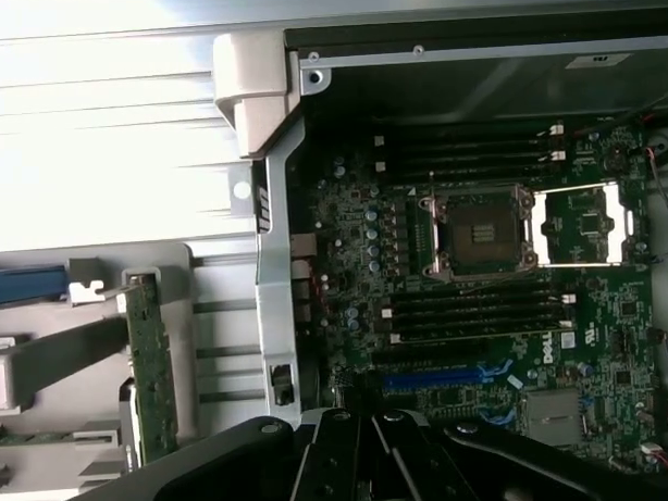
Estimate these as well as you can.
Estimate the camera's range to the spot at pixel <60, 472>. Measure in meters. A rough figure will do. 0.36 meters
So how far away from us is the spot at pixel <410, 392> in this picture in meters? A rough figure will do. 0.35 meters
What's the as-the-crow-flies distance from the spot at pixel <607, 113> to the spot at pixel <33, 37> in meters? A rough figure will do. 0.49 meters
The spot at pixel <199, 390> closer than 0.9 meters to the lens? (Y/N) Y
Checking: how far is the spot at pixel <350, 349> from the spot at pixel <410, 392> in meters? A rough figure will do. 0.06 meters
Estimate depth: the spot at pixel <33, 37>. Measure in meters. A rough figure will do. 0.36 meters
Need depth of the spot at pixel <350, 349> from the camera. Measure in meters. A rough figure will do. 0.35 meters
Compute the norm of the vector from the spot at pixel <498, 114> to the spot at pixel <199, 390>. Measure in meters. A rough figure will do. 0.34 meters
